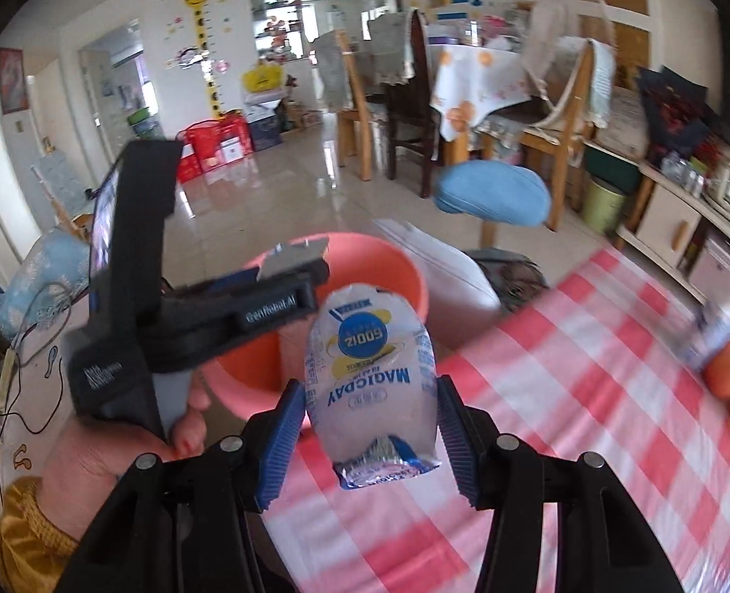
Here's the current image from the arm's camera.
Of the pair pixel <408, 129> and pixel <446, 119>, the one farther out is pixel <408, 129>.
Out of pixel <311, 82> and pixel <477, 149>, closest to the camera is pixel <477, 149>.
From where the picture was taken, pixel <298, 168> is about 6.8 feet away.
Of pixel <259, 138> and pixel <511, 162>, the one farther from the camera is pixel <259, 138>.
